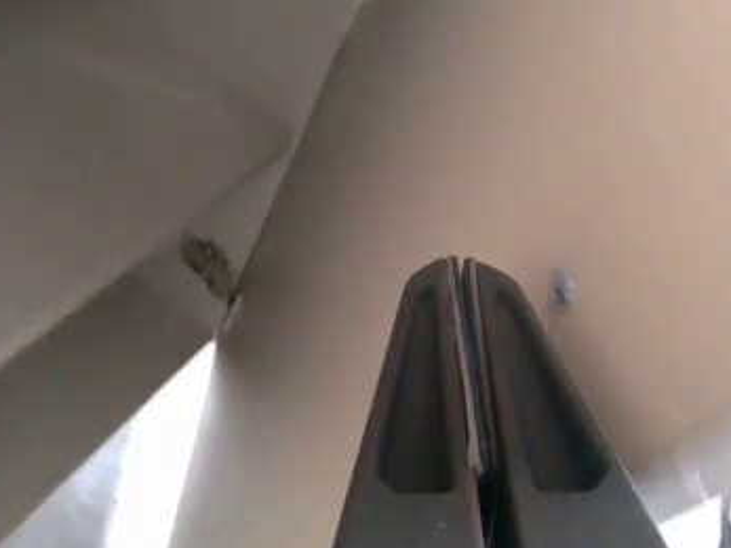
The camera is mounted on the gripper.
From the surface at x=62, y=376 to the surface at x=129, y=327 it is 7.6 centimetres.
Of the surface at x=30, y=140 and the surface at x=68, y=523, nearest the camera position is the surface at x=30, y=140.
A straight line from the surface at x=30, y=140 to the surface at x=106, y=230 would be 6.7 centimetres long.
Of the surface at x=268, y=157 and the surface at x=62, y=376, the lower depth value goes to the surface at x=268, y=157.
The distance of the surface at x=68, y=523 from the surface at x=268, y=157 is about 43.1 centimetres.
